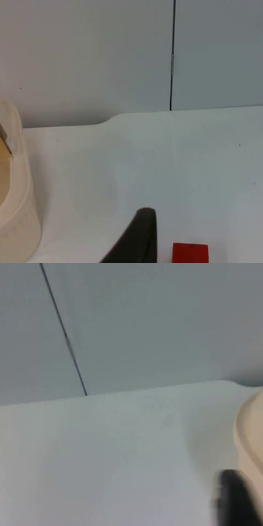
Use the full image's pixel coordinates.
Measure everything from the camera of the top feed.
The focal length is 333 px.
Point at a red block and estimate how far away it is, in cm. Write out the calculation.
Pixel: (191, 254)
Edges: (172, 253), (208, 253)
Apparent span = 208 - 172 = 36 px
Physical span ≈ 4.9 cm
Depth = focal length * physical span / apparent span = 333 * 4.9 / 36 = 45.3 cm
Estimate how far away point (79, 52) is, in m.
0.57
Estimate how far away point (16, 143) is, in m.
0.46
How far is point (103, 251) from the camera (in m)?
0.50
